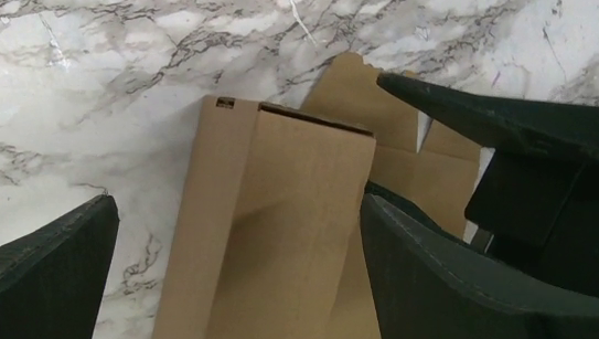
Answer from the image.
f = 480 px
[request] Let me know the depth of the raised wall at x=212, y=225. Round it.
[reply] 19 cm.
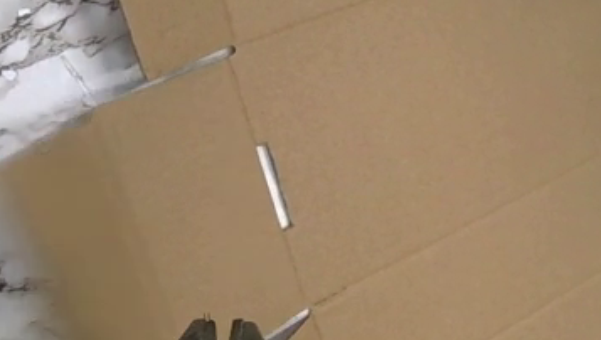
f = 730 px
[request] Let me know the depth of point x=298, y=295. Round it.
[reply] 25 cm.
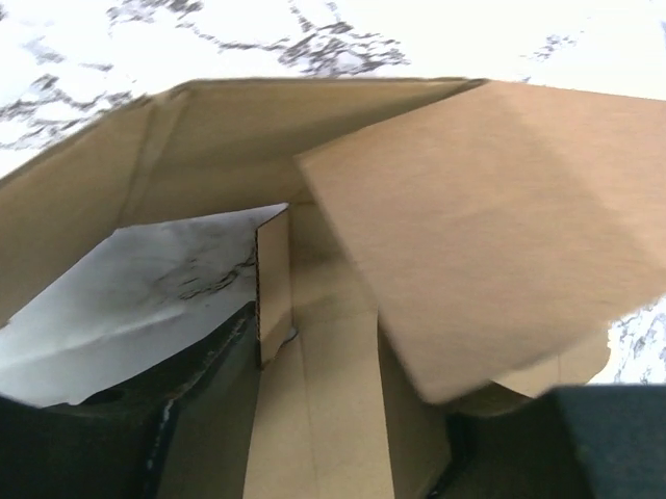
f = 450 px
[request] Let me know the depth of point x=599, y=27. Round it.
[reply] 32 cm.
